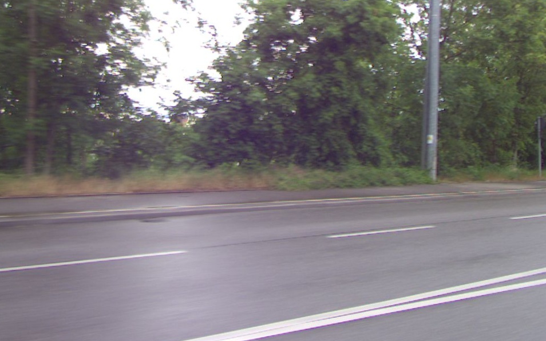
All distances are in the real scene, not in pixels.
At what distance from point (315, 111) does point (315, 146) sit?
118 centimetres

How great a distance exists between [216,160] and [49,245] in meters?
10.8

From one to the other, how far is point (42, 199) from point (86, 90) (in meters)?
4.08

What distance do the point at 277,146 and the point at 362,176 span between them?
3.09 m

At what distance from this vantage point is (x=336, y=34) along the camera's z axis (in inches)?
734

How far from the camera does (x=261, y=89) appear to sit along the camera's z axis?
1908cm

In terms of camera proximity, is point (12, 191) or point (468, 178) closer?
point (12, 191)

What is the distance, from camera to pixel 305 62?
19.4m

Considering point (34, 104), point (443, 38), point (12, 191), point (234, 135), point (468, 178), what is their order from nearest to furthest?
point (12, 191) < point (34, 104) < point (234, 135) < point (468, 178) < point (443, 38)

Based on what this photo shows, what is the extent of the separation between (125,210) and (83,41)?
6.12 meters

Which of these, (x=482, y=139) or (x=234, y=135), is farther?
(x=482, y=139)

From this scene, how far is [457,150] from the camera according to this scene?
2606 centimetres

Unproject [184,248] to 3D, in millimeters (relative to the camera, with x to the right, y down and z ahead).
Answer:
(-1225, 1030, 7691)

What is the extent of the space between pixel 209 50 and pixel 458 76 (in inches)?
439

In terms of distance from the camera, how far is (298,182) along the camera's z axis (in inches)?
702

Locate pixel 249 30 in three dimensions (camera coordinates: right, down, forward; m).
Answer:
(-0.99, -5.54, 23.12)

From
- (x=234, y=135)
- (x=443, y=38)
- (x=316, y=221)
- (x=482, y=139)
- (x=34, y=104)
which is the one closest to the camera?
(x=316, y=221)

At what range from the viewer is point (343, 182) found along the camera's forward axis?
62.1 ft

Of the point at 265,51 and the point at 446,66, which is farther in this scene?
the point at 446,66

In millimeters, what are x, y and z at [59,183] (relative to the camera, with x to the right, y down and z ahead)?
(-5201, 315, 13243)

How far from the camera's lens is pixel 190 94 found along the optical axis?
1949cm

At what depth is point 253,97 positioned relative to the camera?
1768 cm

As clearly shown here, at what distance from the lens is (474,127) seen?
89.9 feet
